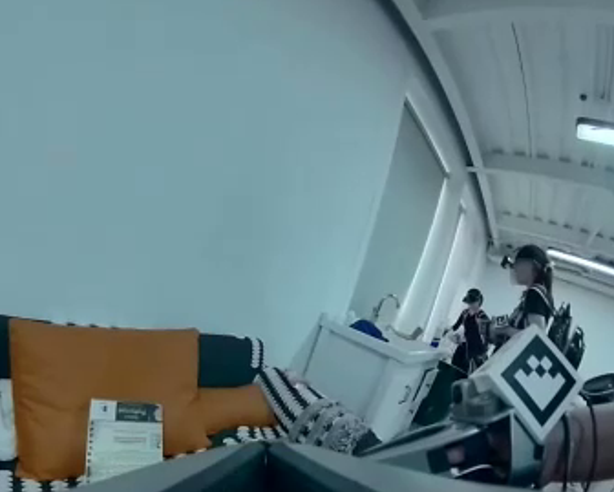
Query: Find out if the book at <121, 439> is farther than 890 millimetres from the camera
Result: no
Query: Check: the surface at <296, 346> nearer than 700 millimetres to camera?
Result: no
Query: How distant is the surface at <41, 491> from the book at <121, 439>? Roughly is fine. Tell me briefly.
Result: roughly 224 millimetres
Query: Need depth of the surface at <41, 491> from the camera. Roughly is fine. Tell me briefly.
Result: Roughly 254 millimetres.
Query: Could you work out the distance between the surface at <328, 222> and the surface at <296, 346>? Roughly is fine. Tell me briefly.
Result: About 647 millimetres apart.
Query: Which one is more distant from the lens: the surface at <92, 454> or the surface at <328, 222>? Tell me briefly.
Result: The surface at <328, 222> is farther.
